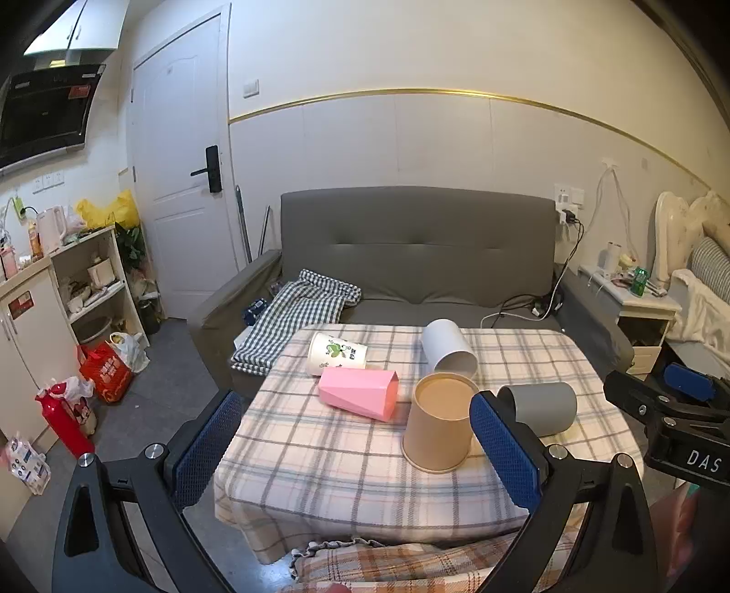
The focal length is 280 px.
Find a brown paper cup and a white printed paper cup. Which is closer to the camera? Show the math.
Brown paper cup: pixel (437, 437), depth ~ 24.9 cm
White printed paper cup: pixel (328, 351), depth ~ 39.9 cm
Comparison: 24.9 < 39.9
Answer: brown paper cup
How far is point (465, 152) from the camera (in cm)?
92.8
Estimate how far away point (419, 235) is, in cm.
102.0
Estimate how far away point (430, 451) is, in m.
0.260
